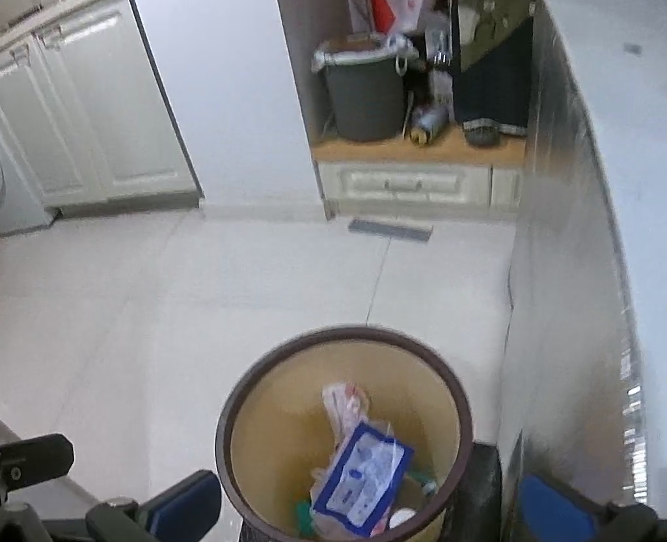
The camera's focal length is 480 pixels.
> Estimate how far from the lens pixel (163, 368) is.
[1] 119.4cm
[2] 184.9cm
[1]
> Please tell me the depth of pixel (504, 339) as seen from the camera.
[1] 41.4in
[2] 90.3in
[1]
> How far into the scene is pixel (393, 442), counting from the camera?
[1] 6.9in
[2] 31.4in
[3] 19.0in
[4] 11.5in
[3]
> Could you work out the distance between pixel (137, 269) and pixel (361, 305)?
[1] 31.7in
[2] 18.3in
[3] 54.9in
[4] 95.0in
[1]
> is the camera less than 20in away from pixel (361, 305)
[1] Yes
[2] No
[2]
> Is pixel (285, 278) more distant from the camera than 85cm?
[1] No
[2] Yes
[2]
